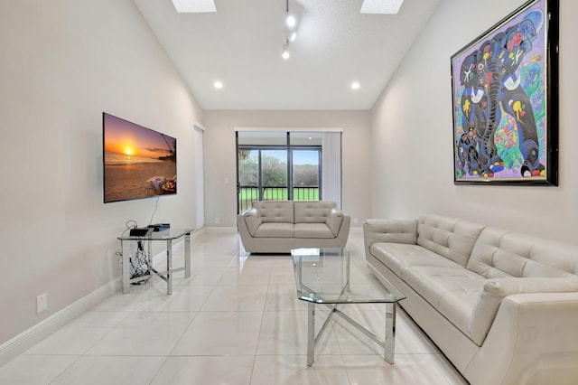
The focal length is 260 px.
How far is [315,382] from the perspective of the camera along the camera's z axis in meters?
1.53

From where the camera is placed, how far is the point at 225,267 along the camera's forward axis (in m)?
3.62

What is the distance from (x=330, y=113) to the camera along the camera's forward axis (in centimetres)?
593

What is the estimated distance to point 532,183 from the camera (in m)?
2.03

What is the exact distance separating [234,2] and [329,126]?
3.19 metres

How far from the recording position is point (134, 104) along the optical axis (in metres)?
3.20

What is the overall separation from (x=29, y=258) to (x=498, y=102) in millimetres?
3889

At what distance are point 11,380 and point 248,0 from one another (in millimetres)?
4048

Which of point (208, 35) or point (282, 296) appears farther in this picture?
point (208, 35)

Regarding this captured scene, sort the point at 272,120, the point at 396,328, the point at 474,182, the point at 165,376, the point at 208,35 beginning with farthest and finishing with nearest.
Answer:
the point at 272,120 → the point at 208,35 → the point at 474,182 → the point at 396,328 → the point at 165,376

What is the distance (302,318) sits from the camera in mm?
2240

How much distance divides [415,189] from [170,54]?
4287 millimetres

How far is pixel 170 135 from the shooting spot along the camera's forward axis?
166 inches

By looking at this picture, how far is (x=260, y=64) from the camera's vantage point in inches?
174

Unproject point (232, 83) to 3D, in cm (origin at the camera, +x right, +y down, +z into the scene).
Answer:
(-105, -202, 492)

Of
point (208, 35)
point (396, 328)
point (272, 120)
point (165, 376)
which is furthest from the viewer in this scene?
point (272, 120)

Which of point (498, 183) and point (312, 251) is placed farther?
point (312, 251)

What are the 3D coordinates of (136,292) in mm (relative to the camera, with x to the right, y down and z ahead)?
(-1603, 1051, 2789)

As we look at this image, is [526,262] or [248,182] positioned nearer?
[526,262]

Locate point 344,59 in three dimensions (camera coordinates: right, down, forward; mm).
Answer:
(902, -2163, 4301)

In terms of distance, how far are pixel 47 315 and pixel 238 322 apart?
1.45m

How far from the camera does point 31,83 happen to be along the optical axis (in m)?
1.89

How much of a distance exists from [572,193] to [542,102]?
673 millimetres
